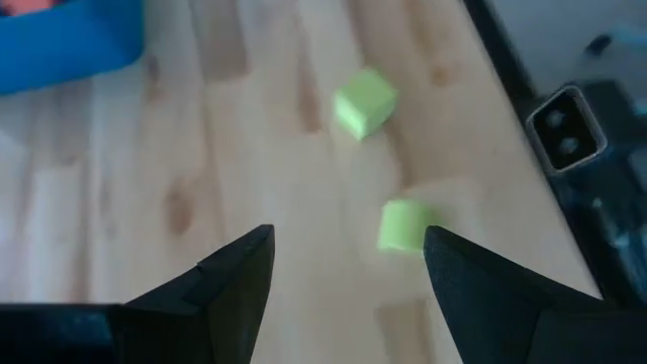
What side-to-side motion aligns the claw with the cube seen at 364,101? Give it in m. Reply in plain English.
To line the gripper up with the cube seen at 364,101, it needs to move 0.015 m to the right.

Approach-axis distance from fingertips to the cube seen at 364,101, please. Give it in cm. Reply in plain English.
The forward distance from the fingertips along the gripper's axis to the cube seen at 364,101 is 12.4 cm.

